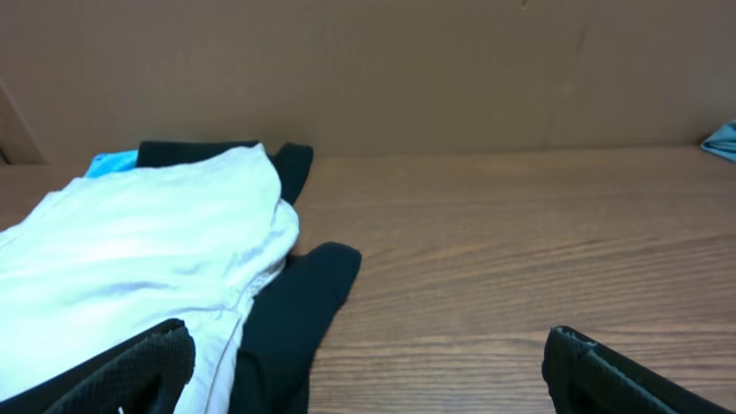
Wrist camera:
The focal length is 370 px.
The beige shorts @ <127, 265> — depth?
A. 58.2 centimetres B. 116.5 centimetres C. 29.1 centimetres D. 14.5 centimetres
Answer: C. 29.1 centimetres
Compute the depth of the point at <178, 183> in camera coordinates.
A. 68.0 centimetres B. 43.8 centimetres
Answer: B. 43.8 centimetres
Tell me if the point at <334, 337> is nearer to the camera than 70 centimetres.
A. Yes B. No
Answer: A. Yes
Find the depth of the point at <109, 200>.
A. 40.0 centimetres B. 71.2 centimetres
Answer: A. 40.0 centimetres
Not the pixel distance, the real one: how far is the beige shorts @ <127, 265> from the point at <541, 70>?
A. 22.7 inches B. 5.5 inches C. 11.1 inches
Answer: A. 22.7 inches
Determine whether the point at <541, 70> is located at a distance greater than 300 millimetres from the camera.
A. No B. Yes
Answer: B. Yes
